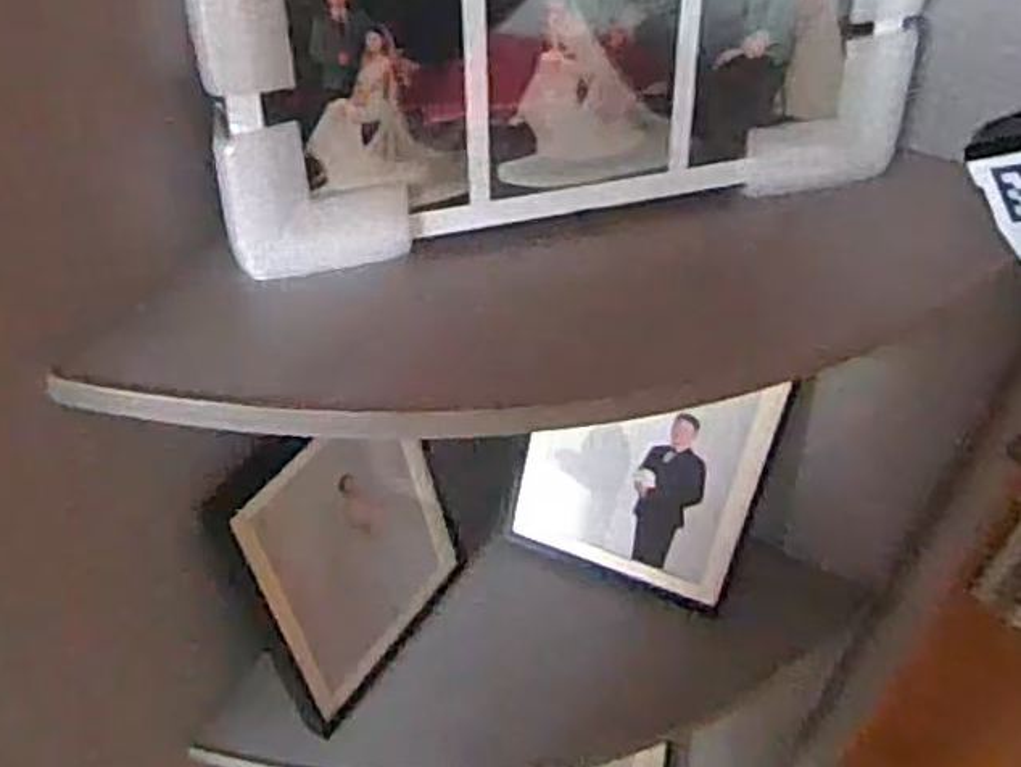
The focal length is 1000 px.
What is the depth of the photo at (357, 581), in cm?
80.2
